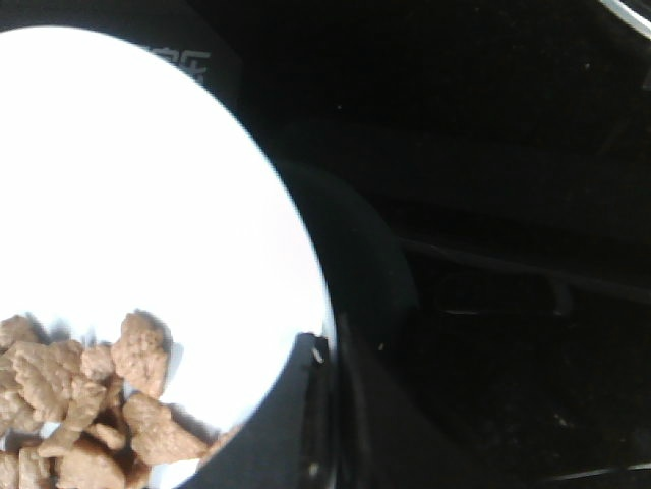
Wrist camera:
So how far is pixel (200, 71) from pixel (541, 378) (mm)? A rough figure will do. Digits only.
166
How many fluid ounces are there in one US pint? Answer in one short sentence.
One US pint is 16 US fluid ounces.
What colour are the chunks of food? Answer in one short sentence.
The chunks of food are brown.
How far does the plate at (122, 183) lie from the point of view of this shot (mm)? A rough figure will do. Digits only.
142
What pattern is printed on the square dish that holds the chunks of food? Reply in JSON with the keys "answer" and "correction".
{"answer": null, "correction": "The dish holding the chunks of food has a rounded edge, not a square one, and no printed pattern can be seen on it."}
Straight-line distance, the meat at (92, 406) to the plate at (122, 183) (mm)? A rough figure will do. Digits only.
61
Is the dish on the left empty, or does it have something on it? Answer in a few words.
Not empty, holding food chunks
